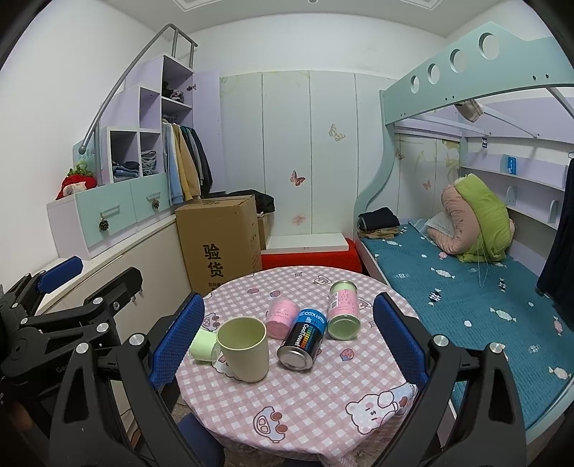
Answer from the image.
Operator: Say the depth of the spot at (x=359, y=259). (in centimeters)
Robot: It's about 171.0 centimeters away.
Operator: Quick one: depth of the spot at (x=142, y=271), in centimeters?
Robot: It's about 92.4 centimeters away.
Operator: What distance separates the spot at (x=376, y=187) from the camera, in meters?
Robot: It's about 1.793 meters away.
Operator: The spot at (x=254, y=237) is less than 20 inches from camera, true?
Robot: no
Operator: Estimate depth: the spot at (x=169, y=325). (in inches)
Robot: Estimated at 3.1 inches.
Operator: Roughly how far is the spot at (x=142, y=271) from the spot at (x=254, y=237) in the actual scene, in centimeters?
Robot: Roughly 73.4 centimeters in a straight line.
